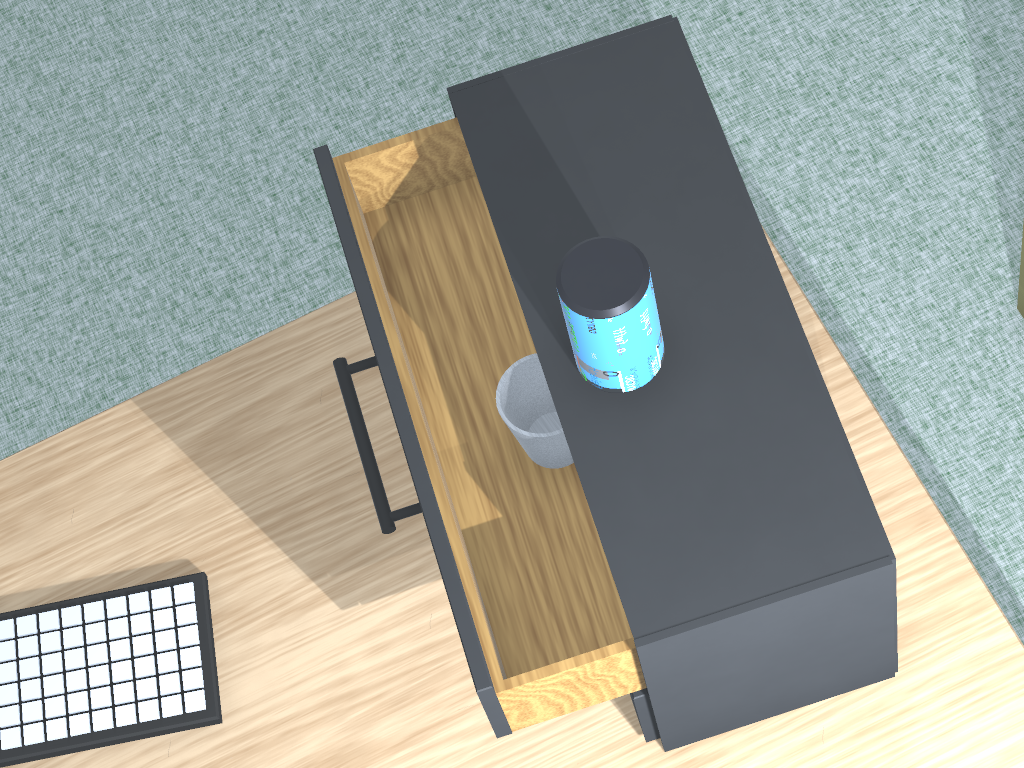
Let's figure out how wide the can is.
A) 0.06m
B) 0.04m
A) 0.06m

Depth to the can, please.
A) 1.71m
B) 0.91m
A) 1.71m

